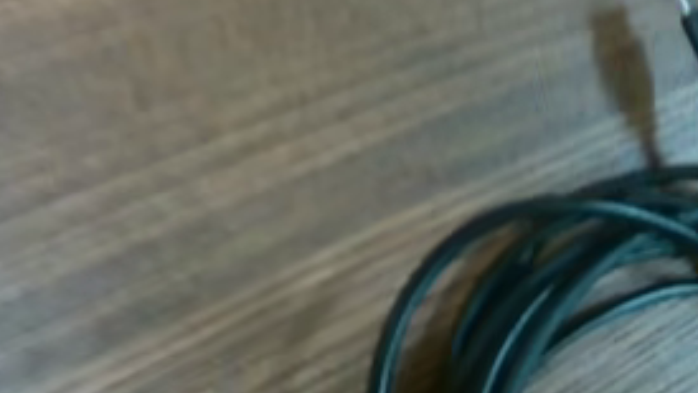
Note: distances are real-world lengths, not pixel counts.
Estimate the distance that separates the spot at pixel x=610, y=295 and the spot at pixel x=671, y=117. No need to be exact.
4 cm
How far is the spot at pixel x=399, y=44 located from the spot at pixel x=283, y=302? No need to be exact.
5 cm
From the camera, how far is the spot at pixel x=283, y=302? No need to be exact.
15 cm
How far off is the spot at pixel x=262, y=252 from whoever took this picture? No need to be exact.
15 cm
